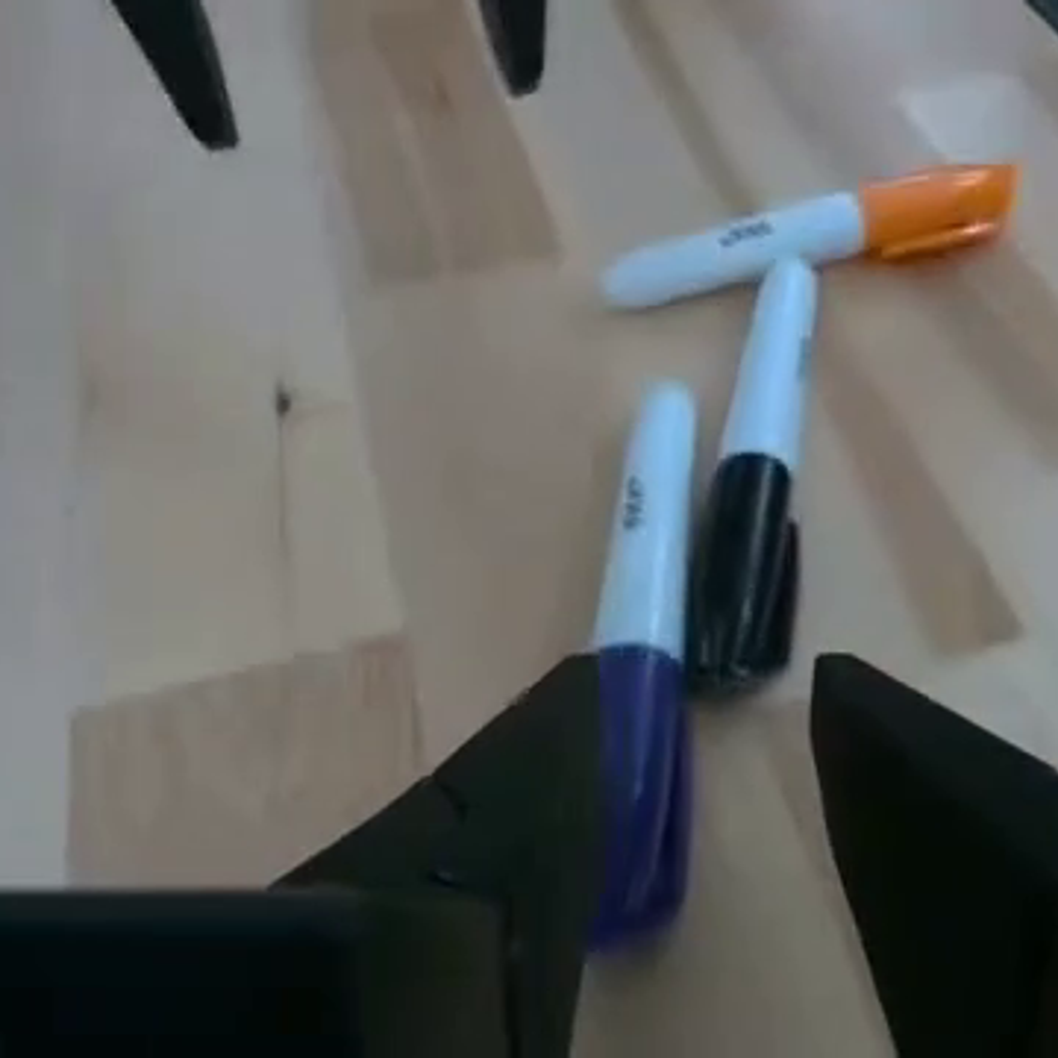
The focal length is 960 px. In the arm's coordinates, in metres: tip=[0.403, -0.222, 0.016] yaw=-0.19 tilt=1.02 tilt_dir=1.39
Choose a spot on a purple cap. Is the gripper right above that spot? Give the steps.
Purple cap: at (639, 839)
Spot straight below the gripper: (709, 774)
Error right in the image ≈ -0.009 m
Error up in the image ≈ -0.011 m
Image right, in the arm's axes = (cos(yaw), sin(yaw)) = (cos(-0.19), sin(-0.19)) = (0.982, -0.189)
Image up, in the arm's axes = (-sin(yaw), cos(yaw)) = (0.189, 0.982)
Move = error right * image right + error up * image up = -0.009 * (0.982, -0.189) + (-0.011) * (0.189, 0.982) = (-0.011, -0.009) m
Goal = tip + move = (0.403, -0.222) + (-0.011, -0.009) = (0.392, -0.231) m
Distance to move = sqrt((-0.011)^2 + (-0.009)^2) = 0.014 m
Lined up (within 0.02 m)? 0.014 < 0.02, so yes
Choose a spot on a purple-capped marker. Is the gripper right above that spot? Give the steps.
Purple-capped marker: at (639, 636)
Spot straight below the gripper: (709, 774)
Error right in the image ≈ -0.009 m
Error up in the image ≈ 0.016 m
Image right, in the arm's axes = (cos(yaw), sin(yaw)) = (cos(-0.19), sin(-0.19)) = (0.982, -0.189)
Image up, in the arm's axes = (-sin(yaw), cos(yaw)) = (0.189, 0.982)
Move = error right * image right + error up * image up = -0.009 * (0.982, -0.189) + 0.016 * (0.189, 0.982) = (-0.006, 0.017) m
Goal = tip + move = (0.403, -0.222) + (-0.006, 0.017) = (0.397, -0.205) m
Distance to move = sqrt((-0.006)^2 + 0.017^2) = 0.018 m
Lined up (within 0.02 m)? 0.018 < 0.02, so yes
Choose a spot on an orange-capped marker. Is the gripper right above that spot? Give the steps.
Orange-capped marker: at (815, 239)
Spot straight below the gripper: (709, 774)
Error right in the image ≈ 0.023 m
Error up in the image ≈ 0.101 m
Image right, in the arm's axes = (cos(yaw), sin(yaw)) = (cos(-0.19), sin(-0.19)) = (0.982, -0.189)
Image up, in the arm's axes = (-sin(yaw), cos(yaw)) = (0.189, 0.982)
Move = error right * image right + error up * image up = 0.023 * (0.982, -0.189) + 0.101 * (0.189, 0.982) = (0.042, 0.095) m
Goal = tip + move = (0.403, -0.222) + (0.042, 0.095) = (0.445, -0.127) m
Distance to move = sqrt(0.042^2 + 0.095^2) = 0.104 m
Lined up (within 0.02 m)? 0.104 >= 0.02, so no
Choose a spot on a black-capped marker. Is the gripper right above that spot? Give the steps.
Black-capped marker: at (747, 468)
Spot straight below the gripper: (709, 774)
Error right in the image ≈ 0.007 m
Error up in the image ≈ 0.044 m
Image right, in the arm's axes = (cos(yaw), sin(yaw)) = (cos(-0.19), sin(-0.19)) = (0.982, -0.189)
Image up, in the arm's axes = (-sin(yaw), cos(yaw)) = (0.189, 0.982)
Move = error right * image right + error up * image up = 0.007 * (0.982, -0.189) + 0.044 * (0.189, 0.982) = (0.015, 0.042) m
Goal = tip + move = (0.403, -0.222) + (0.015, 0.042) = (0.418, -0.180) m
Distance to move = sqrt(0.015^2 + 0.042^2) = 0.045 m
Lined up (within 0.02 m)? 0.045 >= 0.02, so no
